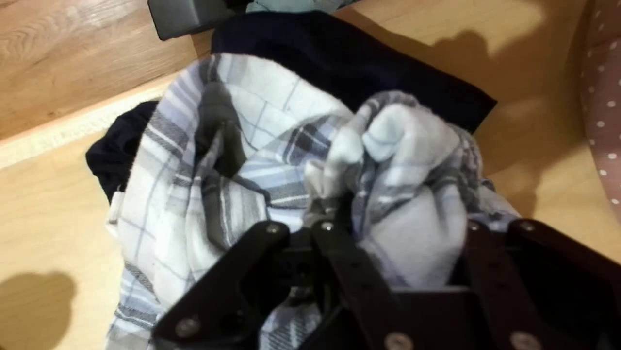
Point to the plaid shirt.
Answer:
(286, 179)

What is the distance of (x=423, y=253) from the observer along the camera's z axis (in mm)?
106

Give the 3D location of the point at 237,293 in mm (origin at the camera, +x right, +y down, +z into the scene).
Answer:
(-19, 30, 92)

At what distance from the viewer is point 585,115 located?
0.899 feet

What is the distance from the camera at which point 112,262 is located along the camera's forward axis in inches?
11.86

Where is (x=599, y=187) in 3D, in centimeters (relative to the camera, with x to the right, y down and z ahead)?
(23.3, 1.0, 29.0)

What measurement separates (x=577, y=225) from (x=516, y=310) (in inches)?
10.88

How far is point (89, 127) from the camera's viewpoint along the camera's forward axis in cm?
29.5

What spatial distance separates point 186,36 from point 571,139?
697 mm

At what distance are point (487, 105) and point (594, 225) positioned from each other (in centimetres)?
15.2

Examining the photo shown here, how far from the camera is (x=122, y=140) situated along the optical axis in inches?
10.72

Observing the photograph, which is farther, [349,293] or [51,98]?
[51,98]

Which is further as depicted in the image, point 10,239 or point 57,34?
point 57,34

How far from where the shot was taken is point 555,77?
0.941 ft

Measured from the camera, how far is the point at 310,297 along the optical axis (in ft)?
0.405

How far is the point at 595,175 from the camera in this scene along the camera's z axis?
289mm

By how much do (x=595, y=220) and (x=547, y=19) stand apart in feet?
0.549

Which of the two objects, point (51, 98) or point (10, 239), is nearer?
point (10, 239)
